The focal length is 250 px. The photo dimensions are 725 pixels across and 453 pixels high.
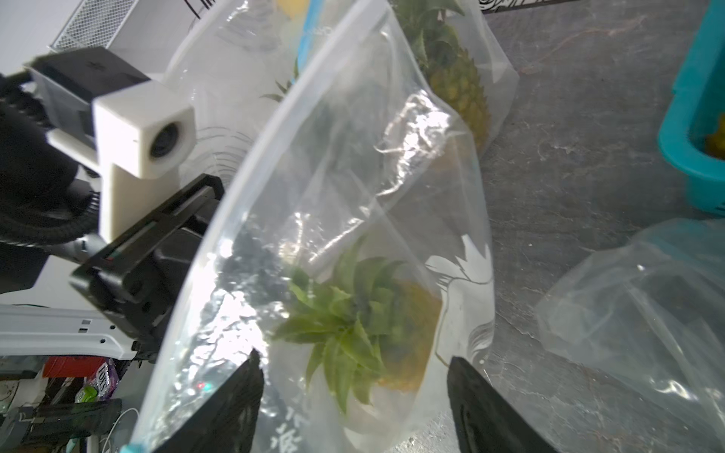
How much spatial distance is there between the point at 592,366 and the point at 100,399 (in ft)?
3.472

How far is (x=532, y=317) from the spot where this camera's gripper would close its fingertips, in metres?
0.252

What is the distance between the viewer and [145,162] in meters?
0.112

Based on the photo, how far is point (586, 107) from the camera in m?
0.308

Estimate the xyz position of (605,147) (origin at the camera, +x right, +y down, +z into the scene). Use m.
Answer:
(0.281, -0.082, 0.282)

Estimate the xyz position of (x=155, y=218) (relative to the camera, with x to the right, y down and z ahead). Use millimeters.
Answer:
(-121, -4, 153)

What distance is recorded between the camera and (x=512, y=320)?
27.1 cm

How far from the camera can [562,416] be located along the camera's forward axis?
0.226 meters

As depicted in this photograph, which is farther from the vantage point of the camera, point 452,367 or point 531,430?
point 452,367

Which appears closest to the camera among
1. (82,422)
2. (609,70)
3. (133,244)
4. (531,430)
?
(531,430)

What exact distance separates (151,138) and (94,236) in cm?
10.4

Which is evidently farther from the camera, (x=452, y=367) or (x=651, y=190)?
(x=651, y=190)

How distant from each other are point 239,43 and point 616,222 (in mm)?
384

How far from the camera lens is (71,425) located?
576mm

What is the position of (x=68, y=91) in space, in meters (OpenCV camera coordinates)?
(-0.112, -0.049, 0.098)

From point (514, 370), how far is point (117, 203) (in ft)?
1.124

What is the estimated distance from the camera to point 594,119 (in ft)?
0.978

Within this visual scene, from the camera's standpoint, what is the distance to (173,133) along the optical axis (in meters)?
0.119

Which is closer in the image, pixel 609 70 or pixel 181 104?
pixel 181 104

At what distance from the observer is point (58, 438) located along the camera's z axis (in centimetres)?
56.8

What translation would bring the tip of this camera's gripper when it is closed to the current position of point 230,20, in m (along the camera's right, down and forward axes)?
(-0.093, -0.193, 0.093)

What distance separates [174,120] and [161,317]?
0.119 m

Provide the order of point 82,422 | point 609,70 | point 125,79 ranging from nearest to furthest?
1. point 125,79
2. point 609,70
3. point 82,422

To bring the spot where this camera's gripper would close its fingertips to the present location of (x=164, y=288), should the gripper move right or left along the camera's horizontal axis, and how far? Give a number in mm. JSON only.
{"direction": "left", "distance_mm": 120}

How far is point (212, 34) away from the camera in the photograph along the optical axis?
0.191 m

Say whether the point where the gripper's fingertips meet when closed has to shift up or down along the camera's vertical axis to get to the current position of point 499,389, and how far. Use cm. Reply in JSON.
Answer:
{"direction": "down", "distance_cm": 10.5}

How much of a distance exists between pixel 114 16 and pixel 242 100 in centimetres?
45.0
